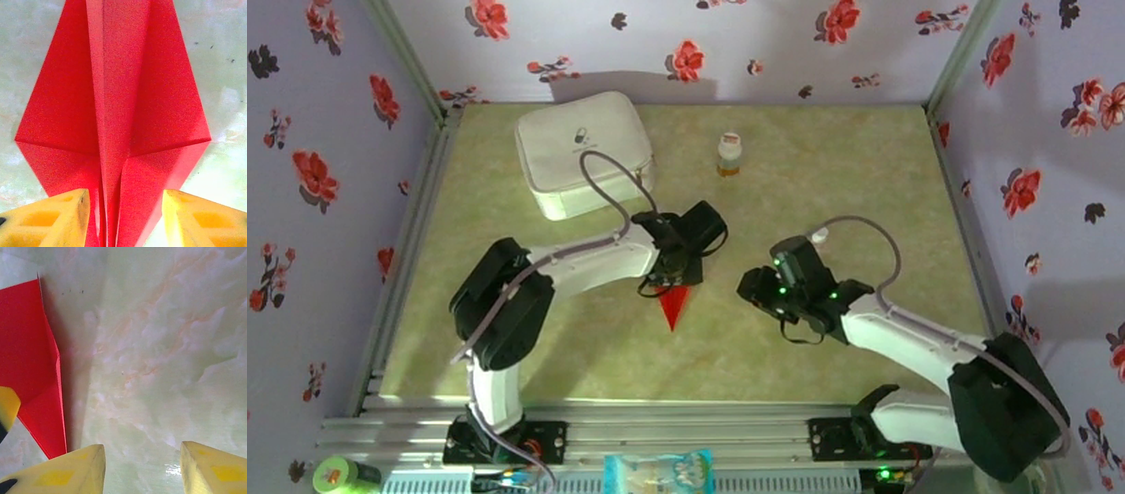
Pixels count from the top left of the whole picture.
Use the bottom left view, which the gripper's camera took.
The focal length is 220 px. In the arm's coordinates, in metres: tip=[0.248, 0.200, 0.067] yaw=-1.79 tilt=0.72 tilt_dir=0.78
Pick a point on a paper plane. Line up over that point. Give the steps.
Paper plane: at (12, 340)
Spot straight below the gripper: (193, 420)
Offset right in the picture ≈ -0.172 m
Offset up in the picture ≈ 0.058 m
Picture right, in the arm's axes = (cos(yaw), sin(yaw)) = (cos(-1.79), sin(-1.79)) = (-0.217, -0.976)
Picture up, in the arm's axes = (-sin(yaw), cos(yaw)) = (0.976, -0.217)
Move = offset right · picture right + offset up · picture up = -0.172 · (-0.217, -0.976) + 0.058 · (0.976, -0.217) = (0.094, 0.155) m
New position = tip + move = (0.248, 0.200) + (0.094, 0.155) = (0.342, 0.355) m
Distance to move = √(0.094² + 0.155²) = 0.181 m
Lined up before moving (within 0.02 m)? 0.181 ≥ 0.02, so no
